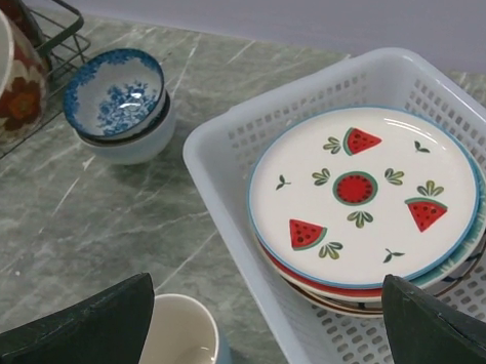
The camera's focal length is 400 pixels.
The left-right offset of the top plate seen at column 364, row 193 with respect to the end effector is 83 mm right.
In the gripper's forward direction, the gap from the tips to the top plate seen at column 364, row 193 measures 189 mm.
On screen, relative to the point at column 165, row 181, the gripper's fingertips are lower.
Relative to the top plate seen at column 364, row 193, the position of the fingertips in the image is lower.
